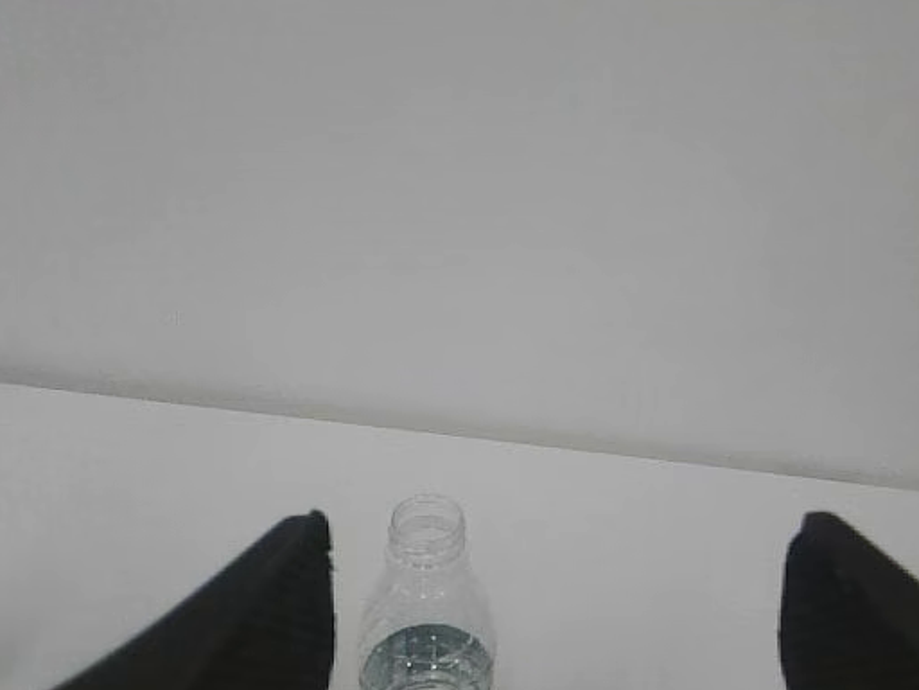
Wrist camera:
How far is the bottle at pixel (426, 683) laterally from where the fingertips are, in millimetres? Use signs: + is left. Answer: 49
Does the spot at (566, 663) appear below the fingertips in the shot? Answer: yes
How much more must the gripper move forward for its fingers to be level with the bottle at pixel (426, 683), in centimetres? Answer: 17.3
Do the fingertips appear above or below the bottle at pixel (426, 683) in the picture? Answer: above
